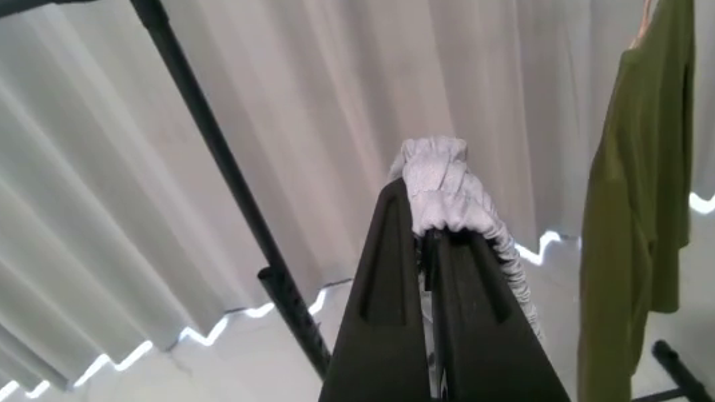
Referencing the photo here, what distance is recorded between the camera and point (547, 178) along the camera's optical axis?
4.479ft

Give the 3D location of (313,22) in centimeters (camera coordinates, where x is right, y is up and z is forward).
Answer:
(-11.4, 46.3, 112.9)

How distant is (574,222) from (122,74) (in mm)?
1414

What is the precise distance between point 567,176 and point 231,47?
106.3 centimetres

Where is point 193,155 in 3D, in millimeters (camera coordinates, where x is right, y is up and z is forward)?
(-472, 131, 1273)

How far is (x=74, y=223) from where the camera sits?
1307mm

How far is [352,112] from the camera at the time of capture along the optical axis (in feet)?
4.120

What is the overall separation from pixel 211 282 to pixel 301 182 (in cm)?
51.8

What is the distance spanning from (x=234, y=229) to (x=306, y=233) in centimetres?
23.3

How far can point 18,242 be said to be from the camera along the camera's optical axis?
1.311 meters

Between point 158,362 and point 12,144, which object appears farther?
point 158,362

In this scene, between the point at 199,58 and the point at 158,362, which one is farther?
the point at 158,362

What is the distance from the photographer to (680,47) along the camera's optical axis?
484 mm

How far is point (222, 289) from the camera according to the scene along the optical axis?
1.579 meters

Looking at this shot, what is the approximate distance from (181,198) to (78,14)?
22.01 inches

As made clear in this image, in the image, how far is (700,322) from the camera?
1106 millimetres

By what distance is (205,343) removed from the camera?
60.95 inches

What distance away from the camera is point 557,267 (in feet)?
4.603

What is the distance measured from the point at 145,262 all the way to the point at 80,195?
27.3cm

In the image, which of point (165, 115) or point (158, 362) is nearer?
point (165, 115)

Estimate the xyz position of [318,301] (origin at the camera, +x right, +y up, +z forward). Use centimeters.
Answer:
(-13.8, -35.5, 155.8)
